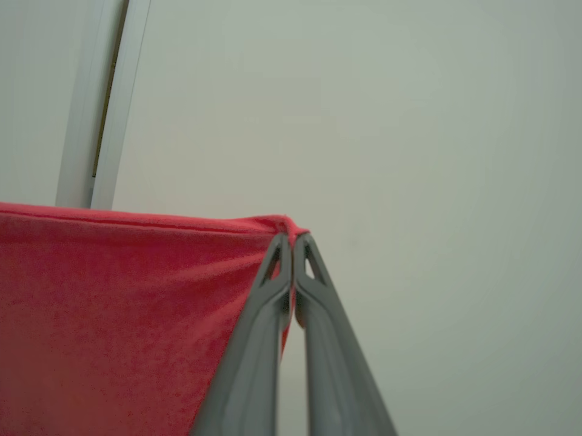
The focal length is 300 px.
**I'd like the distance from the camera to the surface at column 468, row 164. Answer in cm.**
I'd estimate 50.5 cm.

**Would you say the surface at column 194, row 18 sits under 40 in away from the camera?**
Yes.

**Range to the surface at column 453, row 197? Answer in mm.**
504 mm, roughly.

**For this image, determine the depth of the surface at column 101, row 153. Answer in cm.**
Maybe 42.4 cm.

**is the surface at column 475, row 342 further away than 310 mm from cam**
Yes.

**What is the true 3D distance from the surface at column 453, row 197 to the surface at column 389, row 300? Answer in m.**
Roughly 0.202 m in a straight line.

